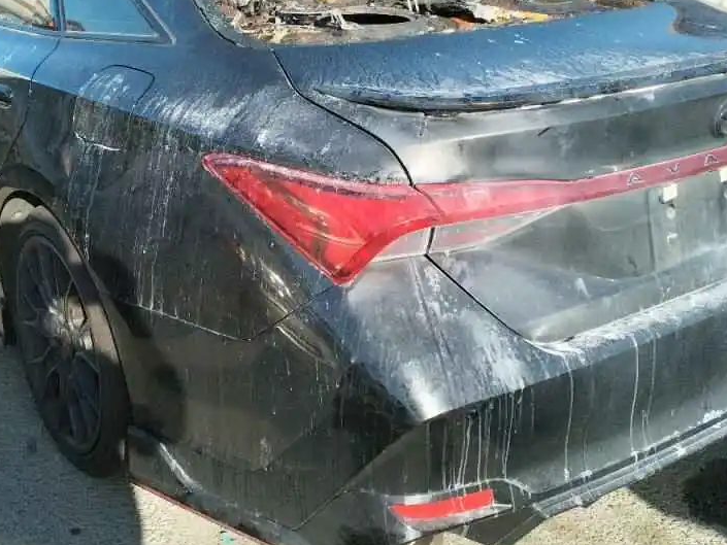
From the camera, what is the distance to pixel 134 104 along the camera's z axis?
2.34 m

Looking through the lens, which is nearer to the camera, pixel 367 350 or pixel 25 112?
pixel 367 350

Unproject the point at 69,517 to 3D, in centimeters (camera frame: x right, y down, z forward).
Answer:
(-79, 65, 276)

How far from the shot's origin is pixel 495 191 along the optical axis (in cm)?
191

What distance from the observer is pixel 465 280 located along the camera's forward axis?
6.30 ft

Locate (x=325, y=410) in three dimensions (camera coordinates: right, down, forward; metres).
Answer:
(-0.07, 0.26, 1.93)

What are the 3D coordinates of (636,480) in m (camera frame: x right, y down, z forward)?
(0.56, 0.42, 2.17)

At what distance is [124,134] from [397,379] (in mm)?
941

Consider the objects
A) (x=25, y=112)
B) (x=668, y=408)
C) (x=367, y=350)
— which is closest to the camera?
(x=367, y=350)

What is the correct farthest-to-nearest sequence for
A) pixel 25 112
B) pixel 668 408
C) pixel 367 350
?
1. pixel 25 112
2. pixel 668 408
3. pixel 367 350

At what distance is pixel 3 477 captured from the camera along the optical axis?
2924 mm

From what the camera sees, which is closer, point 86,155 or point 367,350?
point 367,350

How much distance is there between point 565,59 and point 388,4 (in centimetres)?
112

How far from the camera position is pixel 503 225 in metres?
1.95

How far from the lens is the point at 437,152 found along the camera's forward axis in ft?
6.15

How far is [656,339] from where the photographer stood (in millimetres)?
2109

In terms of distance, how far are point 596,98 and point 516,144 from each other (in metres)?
0.21

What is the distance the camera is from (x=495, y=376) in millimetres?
1908

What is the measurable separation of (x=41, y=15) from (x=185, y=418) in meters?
1.27

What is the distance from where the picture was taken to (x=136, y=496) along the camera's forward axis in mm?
2854

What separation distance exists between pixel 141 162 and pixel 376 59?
58cm

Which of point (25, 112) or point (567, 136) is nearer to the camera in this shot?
point (567, 136)

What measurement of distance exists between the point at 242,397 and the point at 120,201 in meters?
0.58
